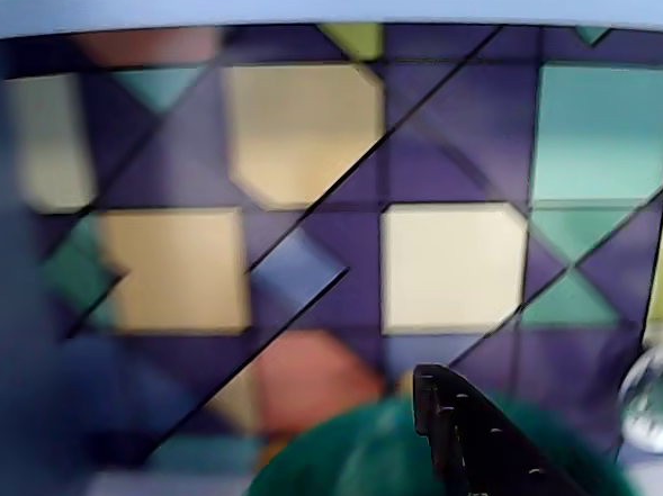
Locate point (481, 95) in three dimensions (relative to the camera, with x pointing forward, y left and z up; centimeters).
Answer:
(26.1, -5.4, 5.5)

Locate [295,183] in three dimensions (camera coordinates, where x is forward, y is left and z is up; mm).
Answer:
(275, 13, 24)

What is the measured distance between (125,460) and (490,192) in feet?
0.66

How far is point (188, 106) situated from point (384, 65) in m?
0.07

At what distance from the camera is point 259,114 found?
266 millimetres

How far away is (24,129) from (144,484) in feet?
0.55

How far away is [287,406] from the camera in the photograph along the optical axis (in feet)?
1.03

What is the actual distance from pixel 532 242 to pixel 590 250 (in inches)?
0.92

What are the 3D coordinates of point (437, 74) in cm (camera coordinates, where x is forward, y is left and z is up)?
(25.9, -3.7, 6.1)

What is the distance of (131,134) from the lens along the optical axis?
0.27m

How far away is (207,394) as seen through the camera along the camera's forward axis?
31.7 cm

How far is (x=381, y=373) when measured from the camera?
309 mm

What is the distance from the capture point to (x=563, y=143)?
0.27 m

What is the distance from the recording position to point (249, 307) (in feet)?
0.97

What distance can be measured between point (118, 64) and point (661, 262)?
0.22 metres

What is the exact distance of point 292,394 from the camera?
12.31 inches

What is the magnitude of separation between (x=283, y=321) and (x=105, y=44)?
126 mm

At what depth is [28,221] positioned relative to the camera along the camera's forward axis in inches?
11.07
